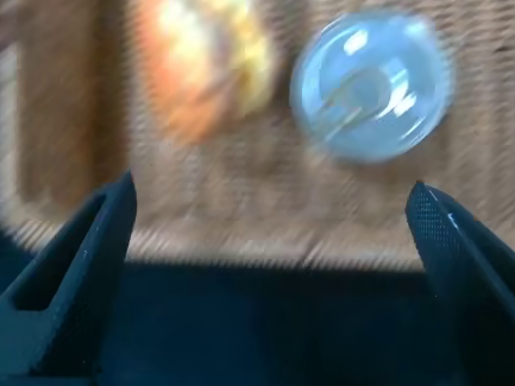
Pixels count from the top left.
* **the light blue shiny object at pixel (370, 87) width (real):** 3 inches
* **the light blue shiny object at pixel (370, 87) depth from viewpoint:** 7 inches
